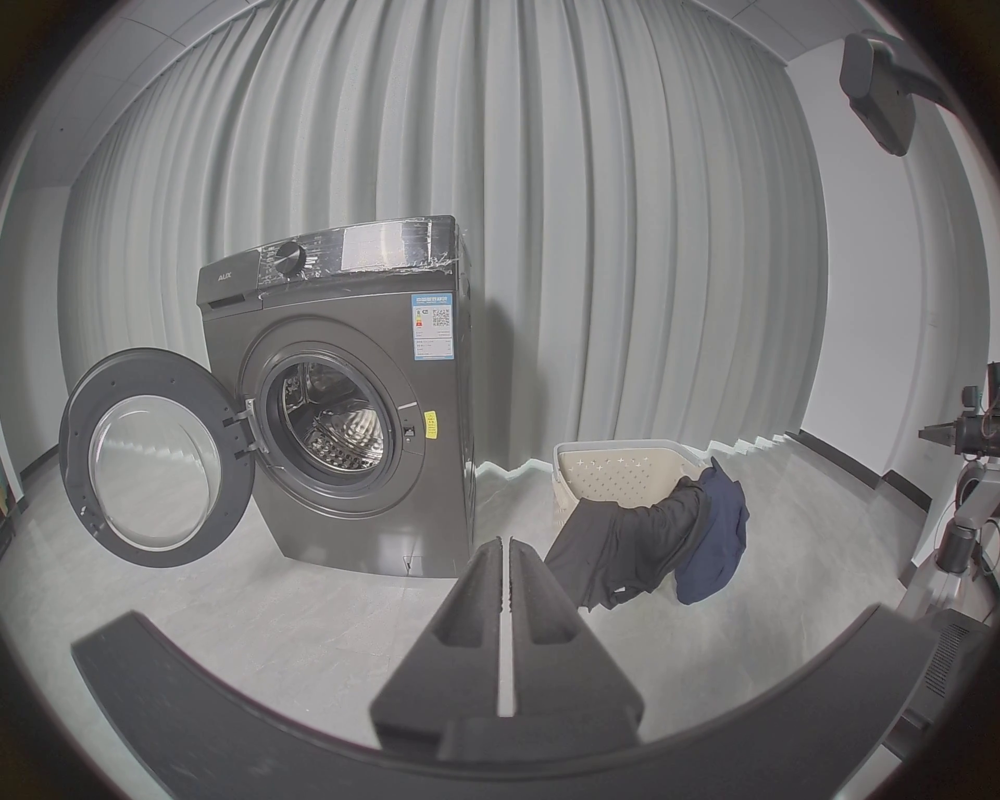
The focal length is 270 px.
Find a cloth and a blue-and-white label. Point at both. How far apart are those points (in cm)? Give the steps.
Cloth: at (609, 554), depth: about 45.2 cm
Blue-and-white label: at (432, 309), depth: about 42.5 cm
Gap in the image plane: about 54.8 cm
Depth gap = 45.2 - 42.5 = 2.7 cm
Distance = sqrt(gap in the image plane^2 + depth gap^2) = sqrt(54.8^2 + 2.7^2) = 54.9 cm
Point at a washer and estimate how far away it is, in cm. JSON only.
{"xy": [335, 401], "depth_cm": 79.3}
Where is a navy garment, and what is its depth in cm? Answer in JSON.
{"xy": [713, 562], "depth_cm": 45.2}
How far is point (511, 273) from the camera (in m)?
0.906
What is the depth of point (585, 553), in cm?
46.4
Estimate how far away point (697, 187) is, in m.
0.800
